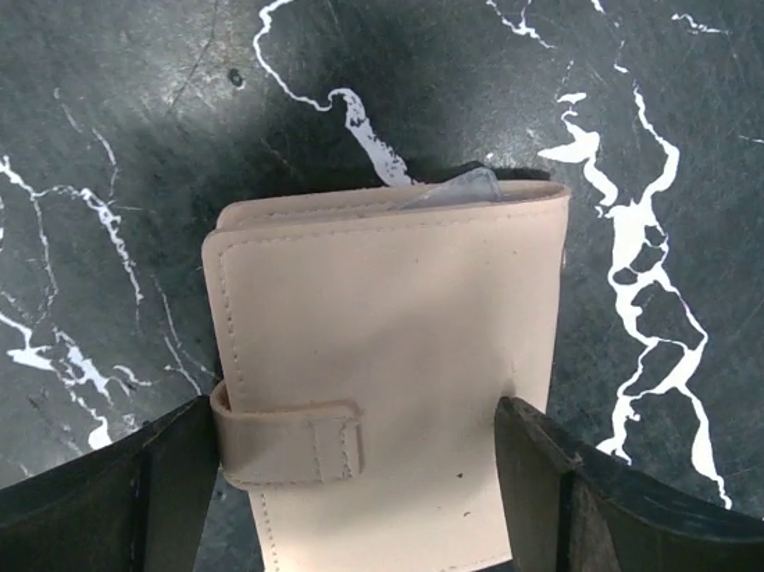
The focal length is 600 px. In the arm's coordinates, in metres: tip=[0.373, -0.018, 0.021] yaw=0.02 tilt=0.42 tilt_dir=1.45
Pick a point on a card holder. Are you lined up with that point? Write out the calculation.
Card holder: pixel (393, 333)
Going straight down, the gripper lands at: (354, 410)
Gap right in the image ≈ 0.009 m
Gap up in the image ≈ 0.026 m
Image right, in the arm's axes = (cos(yaw), sin(yaw)) = (cos(0.02), sin(0.02)) = (1.000, 0.020)
Image up, in the arm's axes = (-sin(yaw), cos(yaw)) = (-0.020, 1.000)
Move = gap right · image right + gap up · image up = 0.009 · (1.000, 0.020) + 0.026 · (-0.020, 1.000) = (0.008, 0.026) m
New position = tip + move = (0.373, -0.018) + (0.008, 0.026) = (0.381, 0.008) m
Distance to move = √(0.008² + 0.026²) = 0.027 m
Lined up (within 0.02 m)? 0.027 ≥ 0.02, so no
